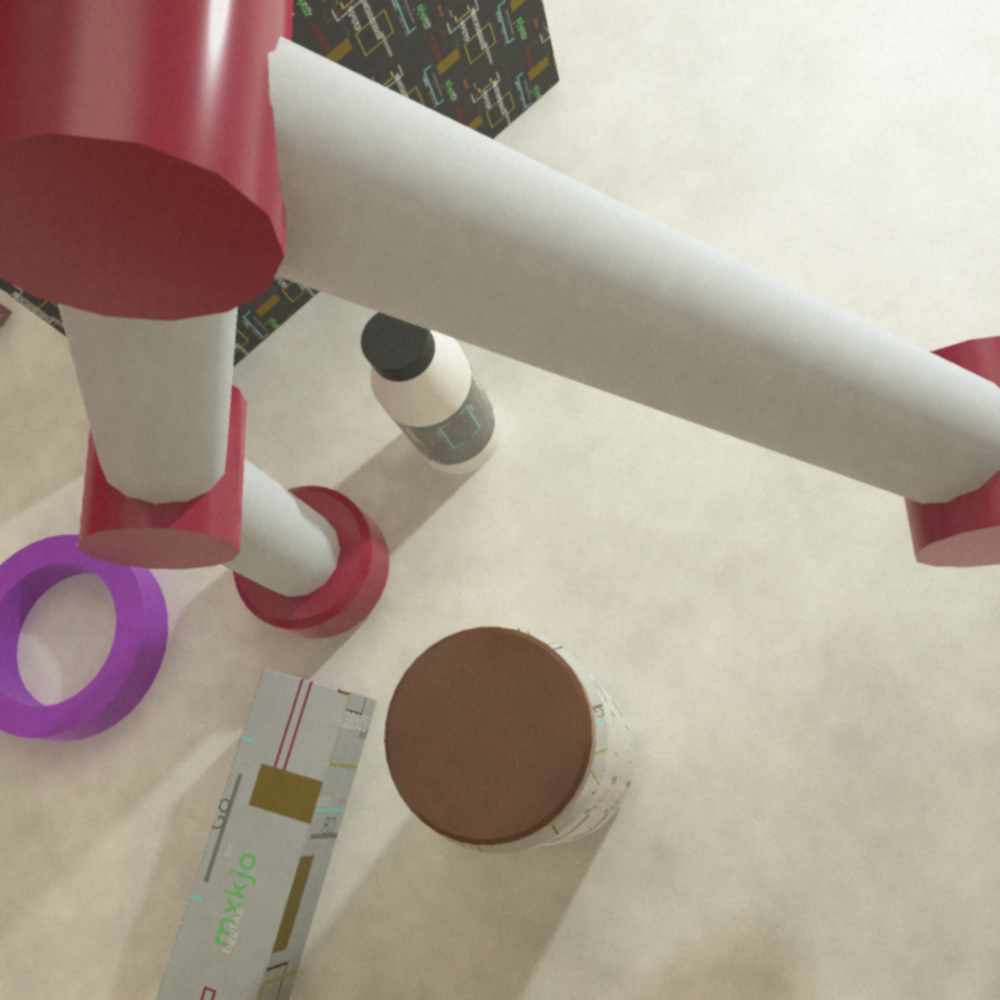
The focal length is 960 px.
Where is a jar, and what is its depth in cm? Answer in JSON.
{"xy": [506, 742], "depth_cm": 32.1}
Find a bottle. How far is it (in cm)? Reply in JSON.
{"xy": [431, 393], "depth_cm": 43.0}
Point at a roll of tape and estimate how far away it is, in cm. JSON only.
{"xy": [125, 657], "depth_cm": 49.4}
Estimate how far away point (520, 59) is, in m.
0.539
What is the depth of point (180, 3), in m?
0.158
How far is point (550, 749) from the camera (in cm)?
31.8
